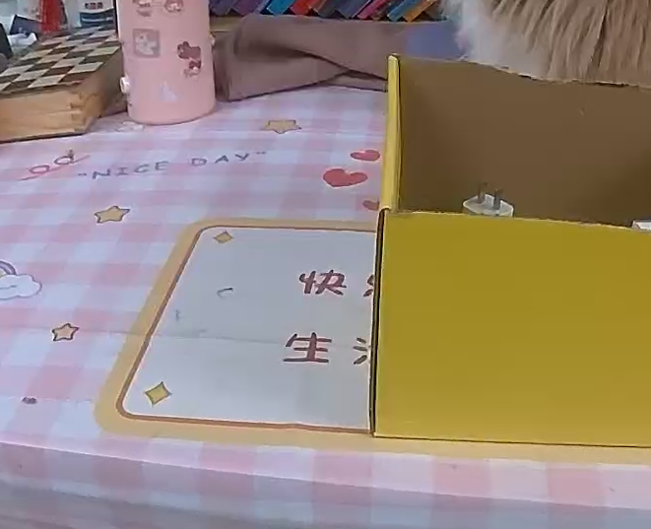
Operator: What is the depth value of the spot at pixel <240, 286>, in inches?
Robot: 17.6 in.
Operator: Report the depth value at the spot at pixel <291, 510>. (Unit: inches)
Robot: 12.7 in.
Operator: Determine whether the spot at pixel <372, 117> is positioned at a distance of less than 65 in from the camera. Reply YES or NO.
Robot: YES.
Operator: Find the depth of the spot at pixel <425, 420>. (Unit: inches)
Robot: 12.9 in.
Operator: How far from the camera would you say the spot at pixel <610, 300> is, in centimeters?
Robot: 28.2 cm.
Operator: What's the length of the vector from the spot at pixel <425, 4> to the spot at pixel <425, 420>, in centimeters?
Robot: 66.8 cm.
